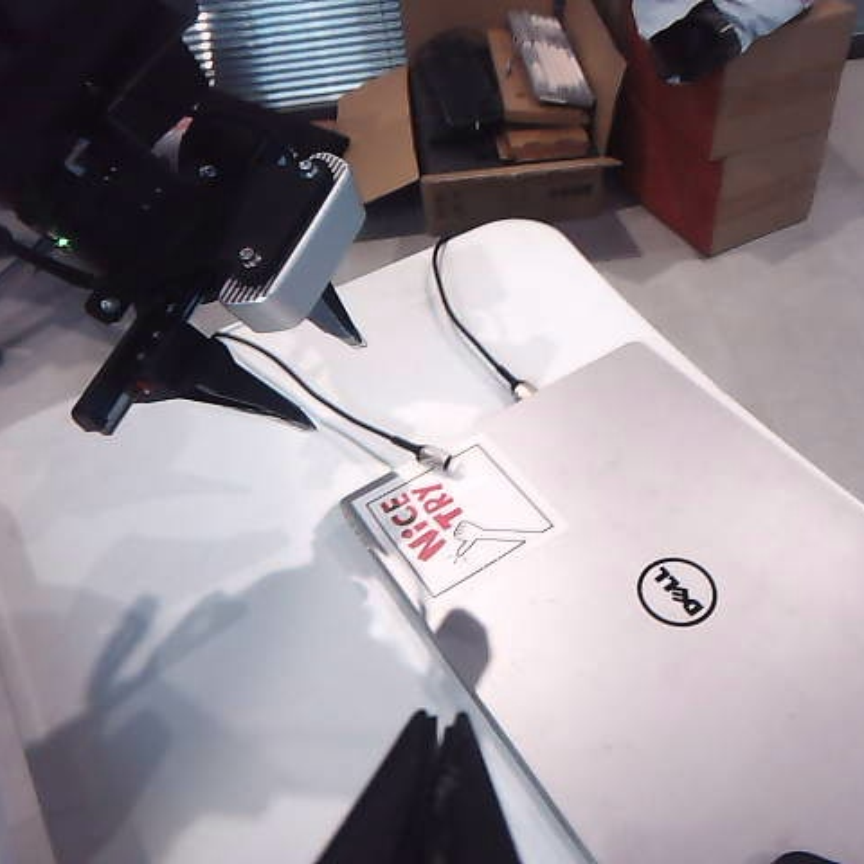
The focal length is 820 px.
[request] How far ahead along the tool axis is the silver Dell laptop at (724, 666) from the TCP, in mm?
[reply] Approx. 215 mm
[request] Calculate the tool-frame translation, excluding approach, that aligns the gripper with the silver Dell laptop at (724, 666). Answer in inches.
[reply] Right: 4.0 in, down: 8.7 in
